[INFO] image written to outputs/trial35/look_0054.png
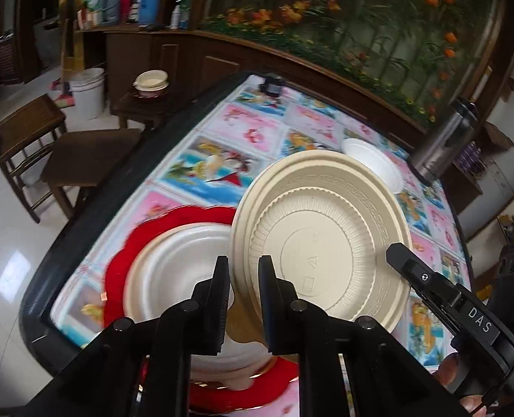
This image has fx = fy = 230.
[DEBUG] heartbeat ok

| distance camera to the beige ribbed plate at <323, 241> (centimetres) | 16.8 |
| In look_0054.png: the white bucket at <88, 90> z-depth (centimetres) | 115.4 |
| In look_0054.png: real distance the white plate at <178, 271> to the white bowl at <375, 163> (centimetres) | 45.4 |
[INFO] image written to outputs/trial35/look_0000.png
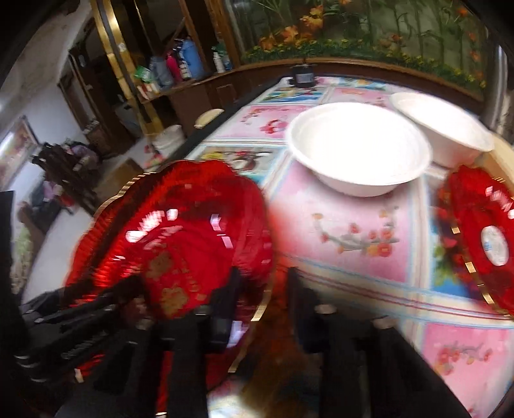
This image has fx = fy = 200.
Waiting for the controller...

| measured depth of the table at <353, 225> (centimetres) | 14.0 |
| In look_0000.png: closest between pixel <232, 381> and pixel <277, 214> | pixel <232, 381> |
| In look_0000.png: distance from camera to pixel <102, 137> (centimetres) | 252.1 |
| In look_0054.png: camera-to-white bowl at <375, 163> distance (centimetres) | 44.0 |
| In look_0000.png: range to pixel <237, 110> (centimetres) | 34.8 |
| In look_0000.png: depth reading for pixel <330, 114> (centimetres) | 17.5 |
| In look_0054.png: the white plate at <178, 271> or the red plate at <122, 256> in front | white plate |
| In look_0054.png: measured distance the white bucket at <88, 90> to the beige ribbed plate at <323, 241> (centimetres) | 186.5 |
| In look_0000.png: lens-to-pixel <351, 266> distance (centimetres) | 12.2 |
